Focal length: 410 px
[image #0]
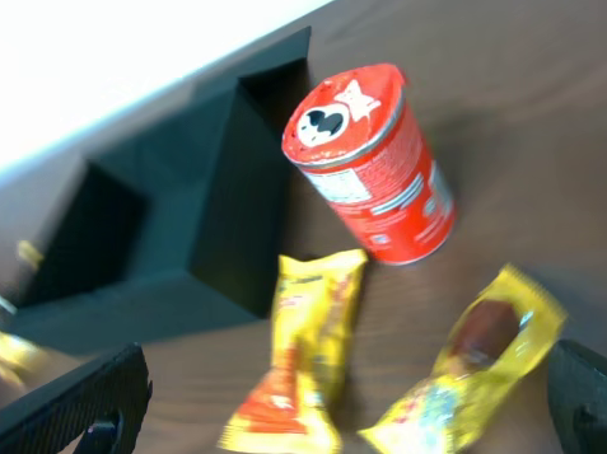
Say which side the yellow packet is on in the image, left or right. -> Right.
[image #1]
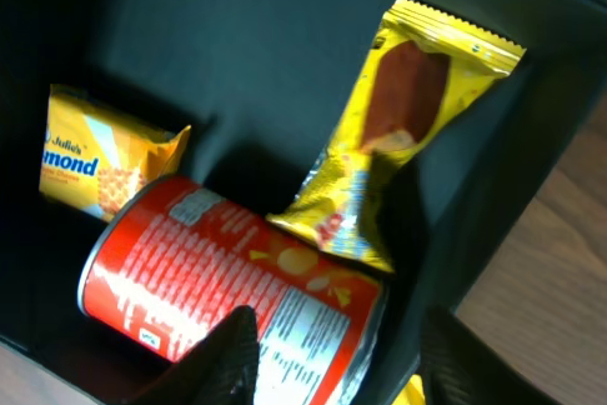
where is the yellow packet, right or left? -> Right.
